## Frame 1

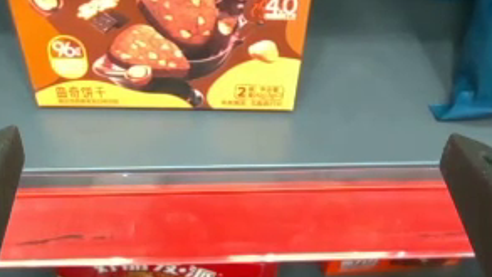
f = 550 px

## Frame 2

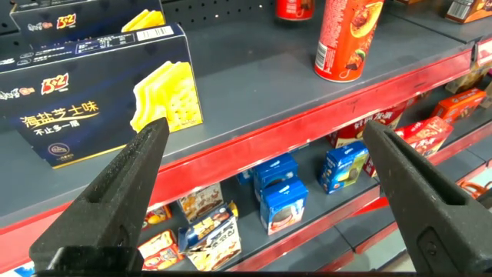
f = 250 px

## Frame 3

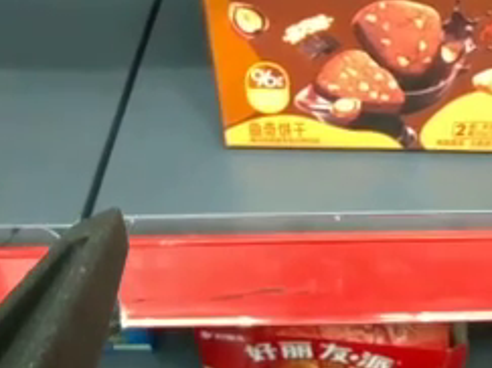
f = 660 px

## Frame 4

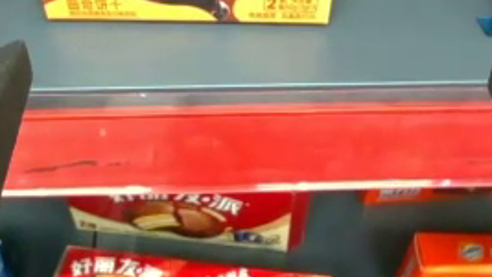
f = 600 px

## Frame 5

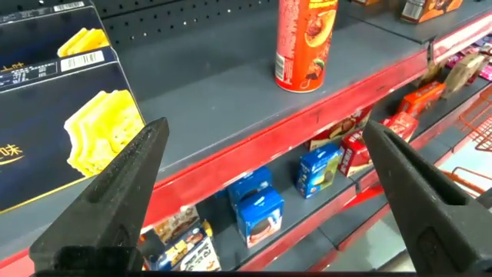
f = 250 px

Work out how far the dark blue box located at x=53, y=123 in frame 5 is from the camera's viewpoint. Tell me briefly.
Approximately 18.9 centimetres.

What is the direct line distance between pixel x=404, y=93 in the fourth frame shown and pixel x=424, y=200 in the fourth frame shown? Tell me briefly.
Roughly 43.2 centimetres.

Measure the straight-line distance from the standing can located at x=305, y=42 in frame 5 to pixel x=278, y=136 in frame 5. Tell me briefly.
Around 11.1 centimetres.

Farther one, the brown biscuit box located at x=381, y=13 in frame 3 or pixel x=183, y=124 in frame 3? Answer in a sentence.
I'd go with pixel x=183, y=124 in frame 3.

